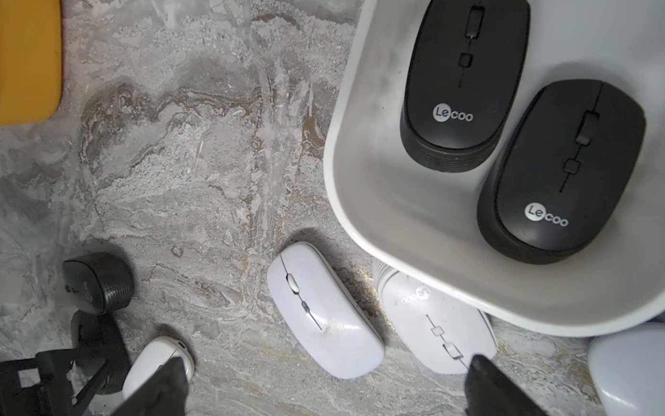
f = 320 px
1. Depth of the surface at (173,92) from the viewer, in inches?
~10.5 in
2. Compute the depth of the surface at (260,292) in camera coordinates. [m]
~0.284 m
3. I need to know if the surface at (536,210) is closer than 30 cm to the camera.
yes
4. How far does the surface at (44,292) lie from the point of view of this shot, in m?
~0.384 m
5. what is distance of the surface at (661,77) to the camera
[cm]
~17.1 cm
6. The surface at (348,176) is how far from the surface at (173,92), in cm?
~17.9 cm
